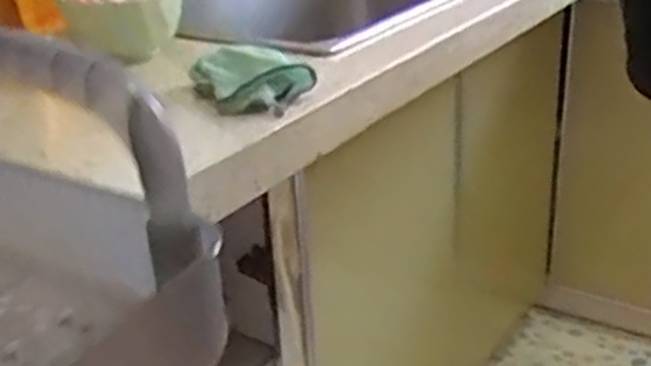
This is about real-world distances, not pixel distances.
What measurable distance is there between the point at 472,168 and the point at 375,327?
292mm

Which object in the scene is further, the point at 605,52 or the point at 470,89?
the point at 605,52

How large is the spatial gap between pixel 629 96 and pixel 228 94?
986mm

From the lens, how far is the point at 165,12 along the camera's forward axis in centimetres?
87.4

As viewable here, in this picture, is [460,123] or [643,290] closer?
[460,123]

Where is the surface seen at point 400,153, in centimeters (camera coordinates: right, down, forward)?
(10.2, -4.0, 111.8)

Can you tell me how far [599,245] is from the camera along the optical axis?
154.2 centimetres

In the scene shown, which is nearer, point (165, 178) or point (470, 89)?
point (165, 178)

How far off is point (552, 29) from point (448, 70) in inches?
20.32

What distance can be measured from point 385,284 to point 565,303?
661 mm

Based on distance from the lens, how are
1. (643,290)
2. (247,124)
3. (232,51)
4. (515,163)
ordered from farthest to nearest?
(643,290)
(515,163)
(232,51)
(247,124)

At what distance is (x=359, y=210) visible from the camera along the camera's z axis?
1.082 meters

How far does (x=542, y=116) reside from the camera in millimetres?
1432

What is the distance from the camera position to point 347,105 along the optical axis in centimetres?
77.2

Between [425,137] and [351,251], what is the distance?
0.196 m

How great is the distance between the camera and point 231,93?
713 mm

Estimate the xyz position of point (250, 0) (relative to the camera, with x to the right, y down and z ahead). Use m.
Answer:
(-0.115, -0.278, 1.252)

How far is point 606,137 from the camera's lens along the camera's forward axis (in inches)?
58.72

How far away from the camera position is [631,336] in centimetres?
162.9

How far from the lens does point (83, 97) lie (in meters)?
0.291

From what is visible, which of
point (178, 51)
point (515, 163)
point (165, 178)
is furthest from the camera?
point (515, 163)

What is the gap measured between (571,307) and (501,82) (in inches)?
24.92

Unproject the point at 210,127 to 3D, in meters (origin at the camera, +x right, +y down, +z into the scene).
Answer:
(-0.098, -0.047, 0.703)
